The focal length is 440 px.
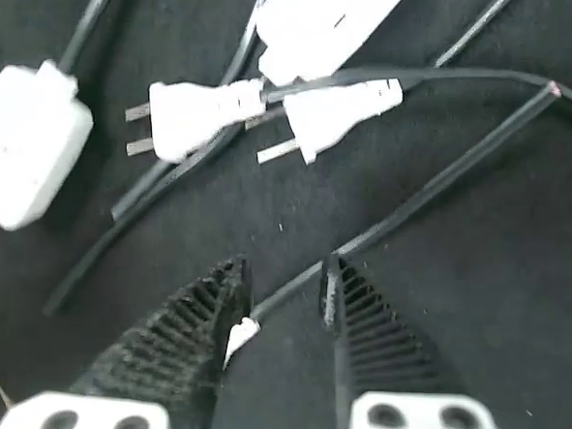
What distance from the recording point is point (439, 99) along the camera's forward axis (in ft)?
0.488

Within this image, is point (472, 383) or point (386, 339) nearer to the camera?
point (386, 339)

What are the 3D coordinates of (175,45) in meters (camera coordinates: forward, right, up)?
(0.152, -0.038, 0.059)

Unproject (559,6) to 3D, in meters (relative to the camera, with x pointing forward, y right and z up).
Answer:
(0.138, 0.086, 0.065)

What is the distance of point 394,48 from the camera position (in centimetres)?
14.6

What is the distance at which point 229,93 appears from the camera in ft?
0.451

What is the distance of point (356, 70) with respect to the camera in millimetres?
138

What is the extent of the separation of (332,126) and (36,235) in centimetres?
12.7

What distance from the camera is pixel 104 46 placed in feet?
0.506

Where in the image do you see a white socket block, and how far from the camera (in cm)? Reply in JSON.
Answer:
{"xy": [28, 142], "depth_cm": 15.0}

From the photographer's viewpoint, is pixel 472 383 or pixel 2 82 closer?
pixel 2 82

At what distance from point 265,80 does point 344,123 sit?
29 millimetres

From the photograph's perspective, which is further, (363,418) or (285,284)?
(285,284)

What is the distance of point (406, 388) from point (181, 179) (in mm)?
113

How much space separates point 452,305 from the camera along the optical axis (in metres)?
0.169

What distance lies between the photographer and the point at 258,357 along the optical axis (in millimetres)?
184

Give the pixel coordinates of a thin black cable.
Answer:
(430, 191)

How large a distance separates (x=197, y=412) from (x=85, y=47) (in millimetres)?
130

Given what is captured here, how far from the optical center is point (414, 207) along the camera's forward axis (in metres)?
0.160
